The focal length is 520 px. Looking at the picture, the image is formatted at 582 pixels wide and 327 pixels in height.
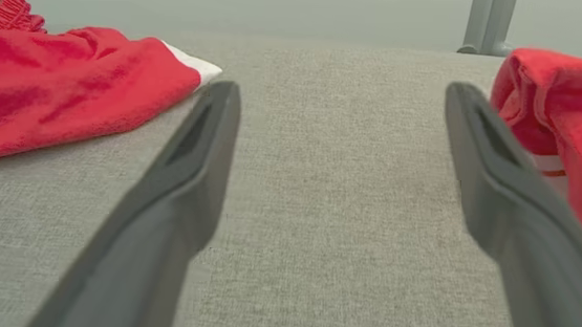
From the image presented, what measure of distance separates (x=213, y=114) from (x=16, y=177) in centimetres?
23.3

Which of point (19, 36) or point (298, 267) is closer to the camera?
point (298, 267)

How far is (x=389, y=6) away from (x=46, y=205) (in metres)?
0.49

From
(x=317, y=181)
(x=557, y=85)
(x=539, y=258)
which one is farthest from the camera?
(x=317, y=181)

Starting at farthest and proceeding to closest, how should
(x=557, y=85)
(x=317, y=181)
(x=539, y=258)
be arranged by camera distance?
(x=317, y=181), (x=557, y=85), (x=539, y=258)

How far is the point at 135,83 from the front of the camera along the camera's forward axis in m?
0.34

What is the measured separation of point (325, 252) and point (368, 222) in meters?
0.03

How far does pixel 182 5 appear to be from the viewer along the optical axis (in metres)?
0.66

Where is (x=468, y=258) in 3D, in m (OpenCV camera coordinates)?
(0.089, 0.047, 0.261)

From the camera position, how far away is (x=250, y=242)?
26.3 centimetres

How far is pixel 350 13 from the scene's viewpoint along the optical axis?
64.2 cm

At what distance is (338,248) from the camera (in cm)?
26.2

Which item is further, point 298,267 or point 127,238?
point 298,267

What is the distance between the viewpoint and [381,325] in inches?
9.22

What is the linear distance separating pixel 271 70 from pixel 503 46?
401mm

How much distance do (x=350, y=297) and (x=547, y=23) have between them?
55.3 centimetres

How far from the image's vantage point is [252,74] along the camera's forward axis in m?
0.39

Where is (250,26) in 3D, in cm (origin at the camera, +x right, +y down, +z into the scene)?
(-5.4, -18.1, 66.4)

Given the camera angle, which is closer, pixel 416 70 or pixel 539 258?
pixel 539 258

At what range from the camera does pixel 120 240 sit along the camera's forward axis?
0.08 m

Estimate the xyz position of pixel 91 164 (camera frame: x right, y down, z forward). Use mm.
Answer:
(-112, -1, 300)

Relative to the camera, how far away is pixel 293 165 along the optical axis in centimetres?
30.7

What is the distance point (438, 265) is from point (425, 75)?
0.19 m
